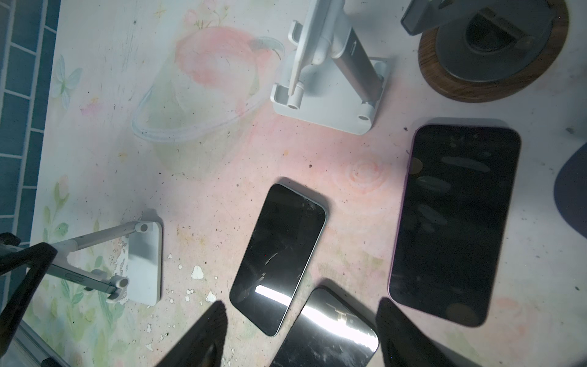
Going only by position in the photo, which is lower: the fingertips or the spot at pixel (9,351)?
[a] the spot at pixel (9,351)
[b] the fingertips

a

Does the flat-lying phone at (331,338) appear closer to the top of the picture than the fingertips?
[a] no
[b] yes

a

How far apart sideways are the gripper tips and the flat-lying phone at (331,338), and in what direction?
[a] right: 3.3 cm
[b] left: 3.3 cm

a

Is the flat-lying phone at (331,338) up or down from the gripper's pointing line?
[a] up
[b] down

b

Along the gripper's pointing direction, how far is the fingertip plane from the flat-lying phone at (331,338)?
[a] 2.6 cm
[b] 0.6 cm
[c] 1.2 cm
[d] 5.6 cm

d

